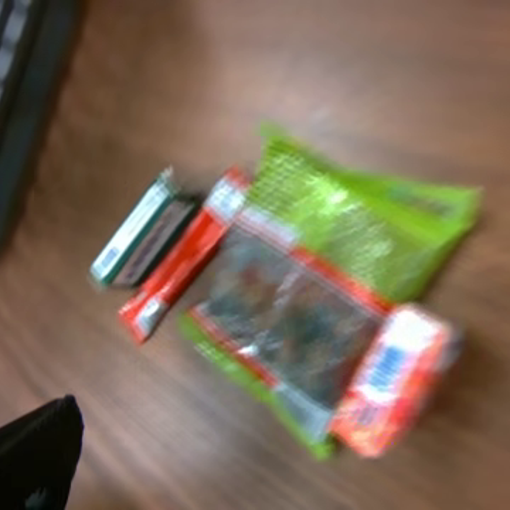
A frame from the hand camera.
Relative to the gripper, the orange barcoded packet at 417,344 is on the right.
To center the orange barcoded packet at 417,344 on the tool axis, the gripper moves 53mm right and 55mm down.
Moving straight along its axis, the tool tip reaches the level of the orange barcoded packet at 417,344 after 104mm.
